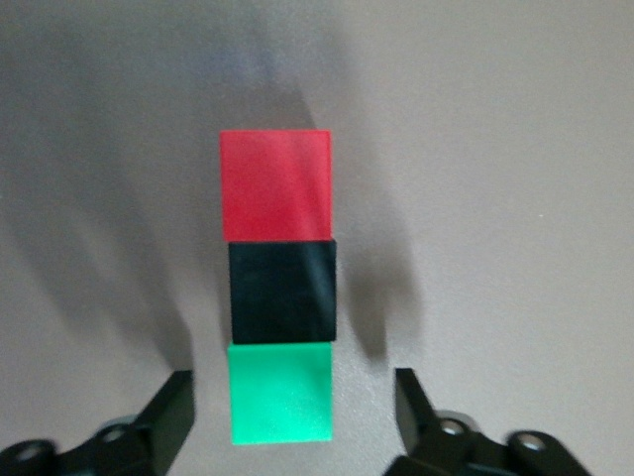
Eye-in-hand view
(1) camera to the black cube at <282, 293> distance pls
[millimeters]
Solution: 129 millimeters
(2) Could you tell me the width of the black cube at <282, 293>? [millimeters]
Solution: 35 millimeters
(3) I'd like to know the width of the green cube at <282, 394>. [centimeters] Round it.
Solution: 4 centimeters
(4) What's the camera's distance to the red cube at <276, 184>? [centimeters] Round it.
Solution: 12 centimeters
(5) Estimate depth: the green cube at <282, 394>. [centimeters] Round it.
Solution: 13 centimeters
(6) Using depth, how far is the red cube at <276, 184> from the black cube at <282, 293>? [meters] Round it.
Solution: 0.04 meters
